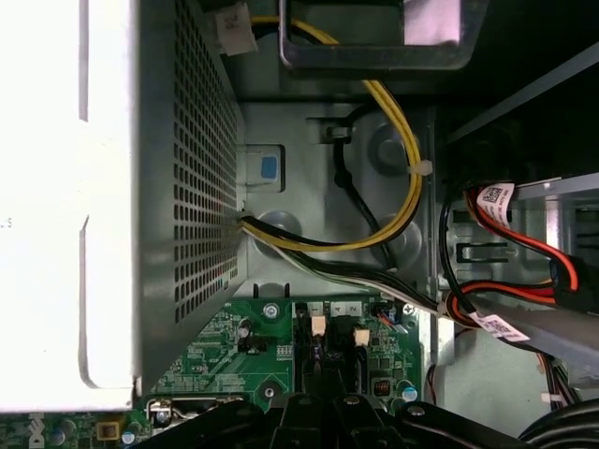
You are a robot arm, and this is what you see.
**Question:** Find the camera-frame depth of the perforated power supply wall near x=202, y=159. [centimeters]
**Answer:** 10.0

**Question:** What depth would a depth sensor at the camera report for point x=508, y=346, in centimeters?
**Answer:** 21.7

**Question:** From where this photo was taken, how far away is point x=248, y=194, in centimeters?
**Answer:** 20.7

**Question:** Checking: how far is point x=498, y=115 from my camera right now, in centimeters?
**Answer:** 15.4

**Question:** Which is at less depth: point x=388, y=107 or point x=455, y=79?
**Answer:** point x=388, y=107

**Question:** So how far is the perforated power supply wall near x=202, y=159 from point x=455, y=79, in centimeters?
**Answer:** 13.3

